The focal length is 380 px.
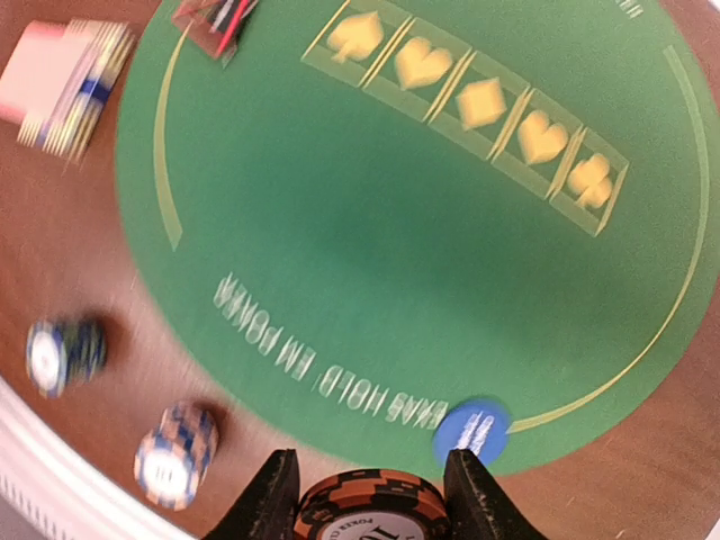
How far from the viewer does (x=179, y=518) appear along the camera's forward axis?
21.6 cm

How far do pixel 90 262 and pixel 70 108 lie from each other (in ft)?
0.350

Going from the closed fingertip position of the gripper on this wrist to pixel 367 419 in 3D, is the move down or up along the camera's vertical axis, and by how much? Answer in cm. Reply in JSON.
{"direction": "down", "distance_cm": 3.6}

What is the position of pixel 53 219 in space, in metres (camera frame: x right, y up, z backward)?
(-0.226, 0.034, -0.211)

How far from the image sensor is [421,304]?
8.53 inches

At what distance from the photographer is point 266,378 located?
21.4 cm

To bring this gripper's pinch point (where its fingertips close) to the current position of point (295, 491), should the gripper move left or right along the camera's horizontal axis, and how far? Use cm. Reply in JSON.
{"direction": "left", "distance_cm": 2.0}

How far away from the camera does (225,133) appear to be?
21.2 centimetres

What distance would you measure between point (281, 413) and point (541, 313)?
0.170 meters

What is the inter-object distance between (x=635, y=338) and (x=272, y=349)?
245mm

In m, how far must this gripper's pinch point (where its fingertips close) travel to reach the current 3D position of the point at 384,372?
0.125

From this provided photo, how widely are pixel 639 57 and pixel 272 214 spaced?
307 millimetres

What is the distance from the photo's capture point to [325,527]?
74 millimetres

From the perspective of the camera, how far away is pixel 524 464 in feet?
0.722

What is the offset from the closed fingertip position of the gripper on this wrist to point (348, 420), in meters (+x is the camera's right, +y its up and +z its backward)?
(-0.012, -0.037, -0.124)

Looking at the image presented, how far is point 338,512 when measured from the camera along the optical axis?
0.244 ft

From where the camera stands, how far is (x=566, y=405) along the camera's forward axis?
0.220 metres

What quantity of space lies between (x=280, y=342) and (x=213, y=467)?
0.104m

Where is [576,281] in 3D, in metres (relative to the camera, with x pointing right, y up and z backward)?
(0.135, -0.009, -0.220)

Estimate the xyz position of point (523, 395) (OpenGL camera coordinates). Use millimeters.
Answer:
(100, -81, -219)

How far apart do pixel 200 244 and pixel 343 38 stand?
0.156 m

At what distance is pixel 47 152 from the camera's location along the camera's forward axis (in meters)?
0.209
